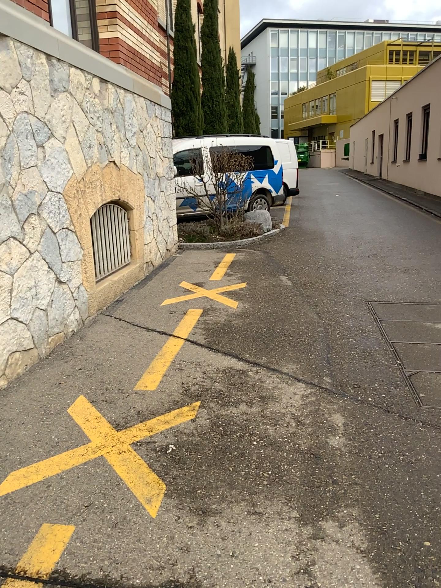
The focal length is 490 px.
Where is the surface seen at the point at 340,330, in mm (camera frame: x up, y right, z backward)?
(-376, 1047, -4250)

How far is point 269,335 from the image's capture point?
4.19 m

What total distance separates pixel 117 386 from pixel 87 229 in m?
1.77

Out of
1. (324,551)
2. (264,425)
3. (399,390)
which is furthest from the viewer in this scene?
(399,390)

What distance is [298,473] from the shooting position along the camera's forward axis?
2.36m

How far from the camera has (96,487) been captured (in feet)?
7.48

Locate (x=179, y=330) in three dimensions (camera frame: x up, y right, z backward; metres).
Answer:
(-0.38, -0.35, -4.28)

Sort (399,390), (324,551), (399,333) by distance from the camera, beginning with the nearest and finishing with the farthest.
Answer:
(324,551), (399,390), (399,333)

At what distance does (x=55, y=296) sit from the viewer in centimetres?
387

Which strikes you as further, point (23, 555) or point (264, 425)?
point (264, 425)

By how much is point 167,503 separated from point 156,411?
82 centimetres

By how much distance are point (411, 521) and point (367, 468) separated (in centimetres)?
36

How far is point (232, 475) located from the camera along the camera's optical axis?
2352 mm

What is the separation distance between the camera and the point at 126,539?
1984 millimetres

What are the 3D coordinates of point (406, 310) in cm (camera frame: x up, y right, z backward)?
(-22, 181, -473)

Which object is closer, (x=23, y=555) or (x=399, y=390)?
(x=23, y=555)

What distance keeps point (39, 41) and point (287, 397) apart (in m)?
3.10

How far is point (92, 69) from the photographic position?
4.32 meters

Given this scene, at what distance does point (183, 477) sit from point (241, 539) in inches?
18.4

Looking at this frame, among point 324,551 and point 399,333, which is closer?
point 324,551

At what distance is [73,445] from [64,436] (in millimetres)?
119

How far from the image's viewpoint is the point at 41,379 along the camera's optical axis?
3.40m

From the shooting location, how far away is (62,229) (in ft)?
13.1
